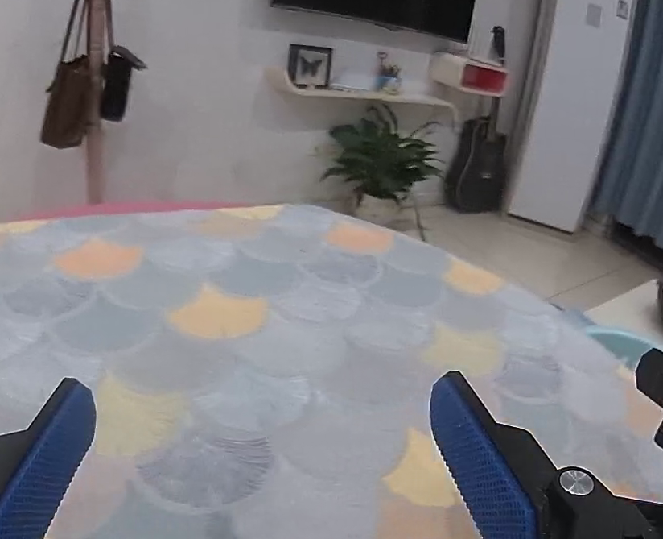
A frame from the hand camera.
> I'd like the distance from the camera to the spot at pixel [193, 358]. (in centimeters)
24.8 cm
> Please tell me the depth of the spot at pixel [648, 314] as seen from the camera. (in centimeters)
113.4 cm
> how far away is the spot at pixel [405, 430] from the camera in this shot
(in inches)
9.2 in
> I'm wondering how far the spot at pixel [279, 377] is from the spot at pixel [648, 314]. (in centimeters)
125.5 cm
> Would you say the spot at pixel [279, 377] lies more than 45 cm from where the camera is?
no
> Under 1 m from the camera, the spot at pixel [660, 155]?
no
